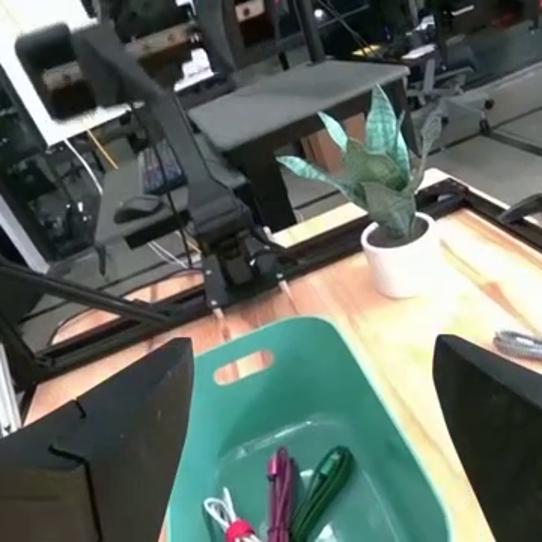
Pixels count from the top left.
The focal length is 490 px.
How much space is there between your fingertips and the teal plastic bin located at column 304, row 407?
Answer:
16 inches.
